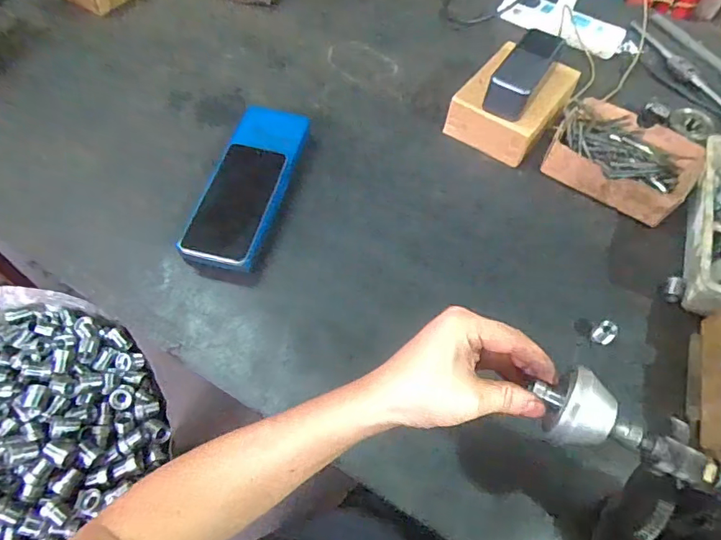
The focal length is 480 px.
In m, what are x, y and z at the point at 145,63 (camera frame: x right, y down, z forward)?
(-0.355, -0.341, 0.771)

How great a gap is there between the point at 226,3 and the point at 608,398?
878 millimetres

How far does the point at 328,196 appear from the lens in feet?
2.072

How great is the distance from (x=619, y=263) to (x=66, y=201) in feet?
2.403

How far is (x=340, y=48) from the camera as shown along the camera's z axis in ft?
2.608

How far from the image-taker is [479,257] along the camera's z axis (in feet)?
1.940

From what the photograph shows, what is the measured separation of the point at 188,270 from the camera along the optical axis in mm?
539

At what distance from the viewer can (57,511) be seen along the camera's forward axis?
0.402 meters

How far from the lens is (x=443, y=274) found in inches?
22.63

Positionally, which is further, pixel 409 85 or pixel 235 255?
pixel 409 85

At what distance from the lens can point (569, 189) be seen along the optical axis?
2.112 feet

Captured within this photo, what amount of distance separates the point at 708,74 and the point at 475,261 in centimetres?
56.4

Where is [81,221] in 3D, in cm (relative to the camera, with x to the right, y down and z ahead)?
(-37.7, -6.5, 62.8)

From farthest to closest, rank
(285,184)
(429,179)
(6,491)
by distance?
(429,179) > (285,184) > (6,491)

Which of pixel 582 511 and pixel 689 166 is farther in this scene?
pixel 689 166

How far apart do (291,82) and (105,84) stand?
11.58 inches

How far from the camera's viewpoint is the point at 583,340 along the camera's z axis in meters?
0.532

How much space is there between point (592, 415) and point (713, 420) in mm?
273

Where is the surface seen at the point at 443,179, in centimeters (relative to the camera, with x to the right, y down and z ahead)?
(11.3, -12.4, 66.2)

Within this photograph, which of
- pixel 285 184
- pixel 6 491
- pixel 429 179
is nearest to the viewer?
pixel 6 491

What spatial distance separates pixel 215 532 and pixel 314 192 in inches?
16.80

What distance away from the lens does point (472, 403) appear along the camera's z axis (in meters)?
0.298
